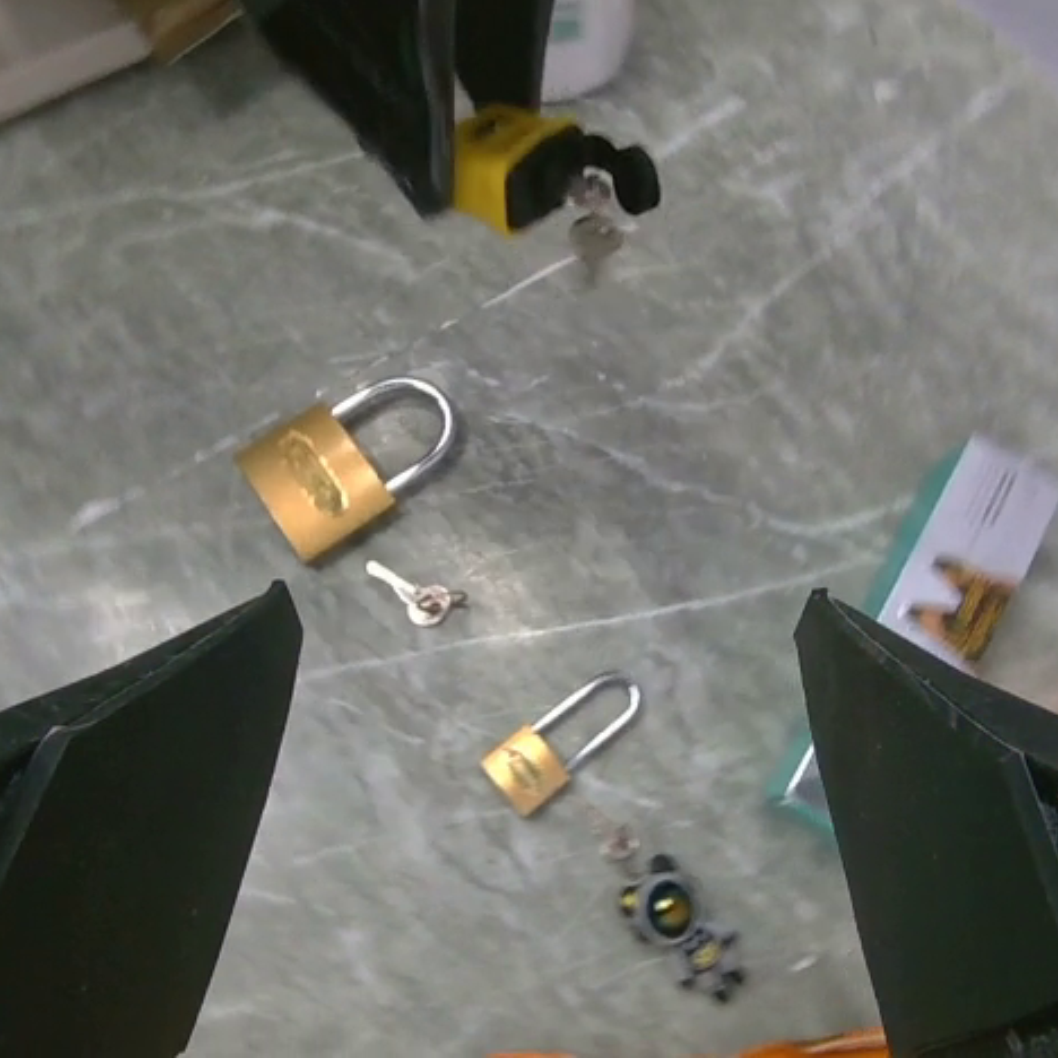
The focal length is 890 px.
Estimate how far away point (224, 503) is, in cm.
42.5
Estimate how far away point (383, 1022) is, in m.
0.348
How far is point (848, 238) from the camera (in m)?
0.489
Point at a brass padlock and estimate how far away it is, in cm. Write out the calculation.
Pixel: (310, 471)
Edge pixels: (270, 510), (445, 393)
Size in the image = √((445 − 270)² + (510 − 393)²) = 211 px
Real size ≈ 10.1 cm
Distance from the camera = focal length × real size / size in the image = 890 × 10.1 / 211 = 42.6 cm
